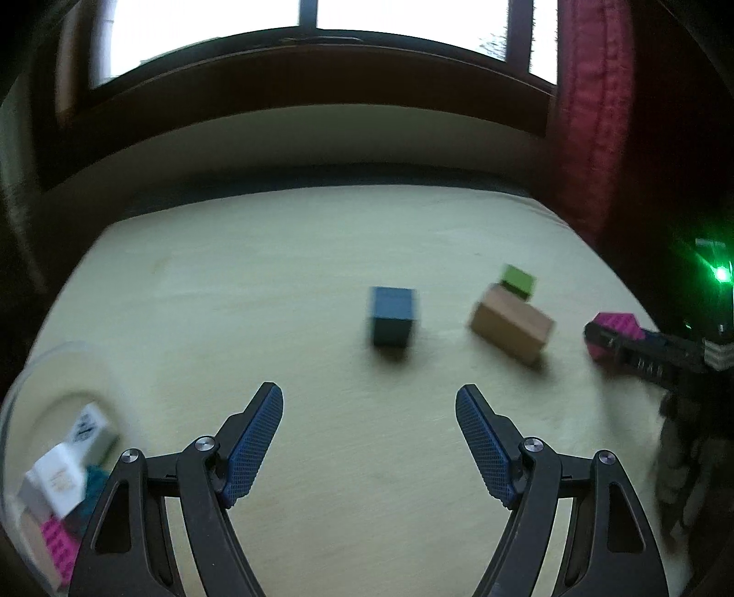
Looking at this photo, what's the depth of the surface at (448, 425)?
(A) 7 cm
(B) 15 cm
(B)
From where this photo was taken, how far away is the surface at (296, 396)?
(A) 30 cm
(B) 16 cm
(B)
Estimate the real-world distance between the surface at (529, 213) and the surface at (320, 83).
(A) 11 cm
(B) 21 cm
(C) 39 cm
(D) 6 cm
(C)
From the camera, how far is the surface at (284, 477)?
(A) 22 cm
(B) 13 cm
(B)
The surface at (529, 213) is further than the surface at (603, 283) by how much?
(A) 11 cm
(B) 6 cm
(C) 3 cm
(A)
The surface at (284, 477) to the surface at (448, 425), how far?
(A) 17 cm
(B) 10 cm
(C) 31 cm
(B)
